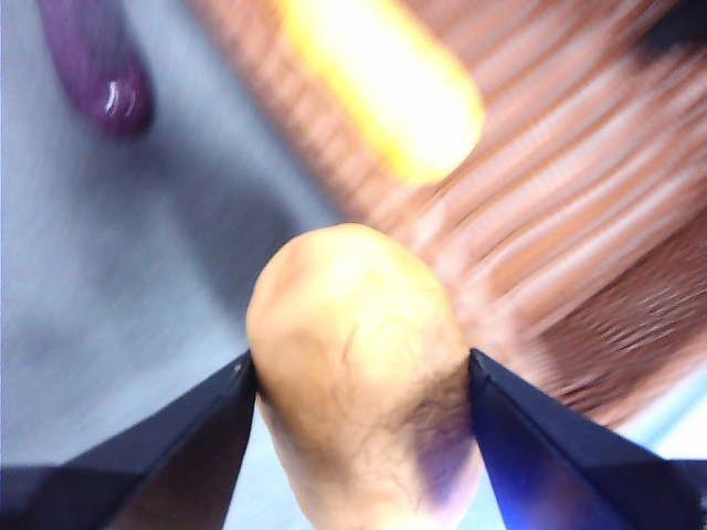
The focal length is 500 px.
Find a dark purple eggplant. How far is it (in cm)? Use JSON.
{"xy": [102, 72], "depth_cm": 22.8}
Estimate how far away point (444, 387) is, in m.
0.134
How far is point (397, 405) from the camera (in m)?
0.126
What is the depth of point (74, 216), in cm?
24.7
